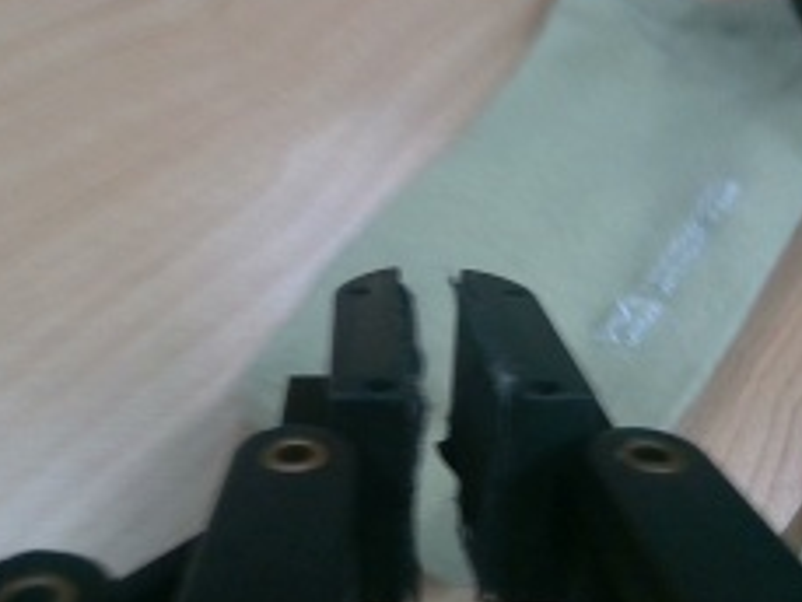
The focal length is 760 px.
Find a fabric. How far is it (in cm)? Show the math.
Pixel: (621, 190)
Edge pixels: (448, 154), (710, 370)
Span in pixels = √((710 - 448)² + (370 - 154)²) = 340 px
Real span ≈ 7.2 cm
Distance = focal length · real span / span in pixels = 760 · 7.2 / 340 = 16.1 cm
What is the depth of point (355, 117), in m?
0.18
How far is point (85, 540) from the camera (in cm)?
12.9
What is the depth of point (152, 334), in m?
0.15
